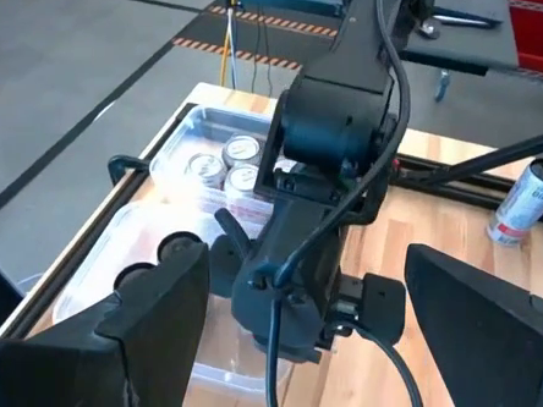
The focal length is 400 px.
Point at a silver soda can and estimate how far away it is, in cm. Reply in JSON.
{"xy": [206, 169], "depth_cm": 60.0}
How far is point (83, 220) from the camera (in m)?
1.757
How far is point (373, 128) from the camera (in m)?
0.240
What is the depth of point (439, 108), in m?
2.369
